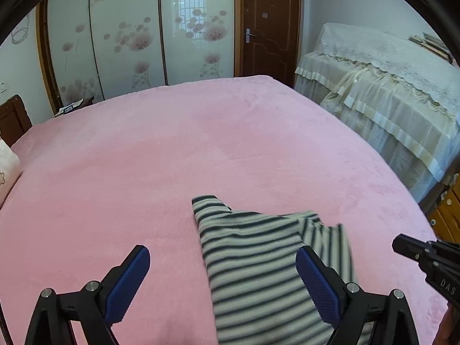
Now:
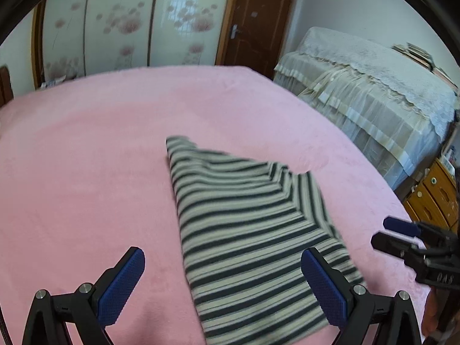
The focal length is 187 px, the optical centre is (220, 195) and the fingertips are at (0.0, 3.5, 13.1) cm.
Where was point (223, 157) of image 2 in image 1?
[253, 217]
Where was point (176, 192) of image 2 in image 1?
[208, 265]
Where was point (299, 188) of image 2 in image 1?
[330, 248]
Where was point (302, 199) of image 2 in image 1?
[331, 261]
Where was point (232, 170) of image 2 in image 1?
[263, 233]
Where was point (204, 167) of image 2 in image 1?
[234, 235]
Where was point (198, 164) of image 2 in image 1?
[228, 234]
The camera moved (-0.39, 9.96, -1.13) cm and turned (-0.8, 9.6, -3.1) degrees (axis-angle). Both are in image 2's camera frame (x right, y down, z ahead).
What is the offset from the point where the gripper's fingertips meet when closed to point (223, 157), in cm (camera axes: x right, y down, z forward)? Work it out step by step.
Same point in image 1: (253, 217)
Lens distortion: small
Corrected for the turn = (253, 217) rotated by (0.8, -9.6, 3.1) degrees = (220, 215)
Parallax in y = 215 - 157 = 58 px
Pixels from centre = 215 - 195 = 20 px
Depth = (focal length * move down - pixels from centre * move ahead) / parallax = (187 * 9.96 - 20 * (-1.13)) / 58 = (1862.52 - (-22.6)) / 58 = 1885.12 / 58 = 32.5 cm
Right of the camera = (x - centre x) * depth / focal length = (223 - 220) * 32.5 / 187 = 0.5 cm
Down from the camera = (y - centre y) * depth / focal length = (157 - 195) * 32.5 / 187 = -6.6 cm
From the fingertips = (right, down, depth) - fingertips = (0.5, -6.6, 32.5) - (0.0, 3.5, 13.1) = (0.5, -10.1, 19.4) cm
Between the fingers? no
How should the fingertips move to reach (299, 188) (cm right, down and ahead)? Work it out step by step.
Same point in image 1: (330, 248)
Lens distortion: too large to triangulate
Estimated depth: about 29.4 cm
Right of the camera: about 13.4 cm
Down from the camera: about -1.1 cm
From the fingertips = (right, down, depth) - fingertips = (13.4, -1.1, 29.4) - (0.0, 3.5, 13.1) = (13.4, -4.6, 16.3) cm
Between the fingers? no
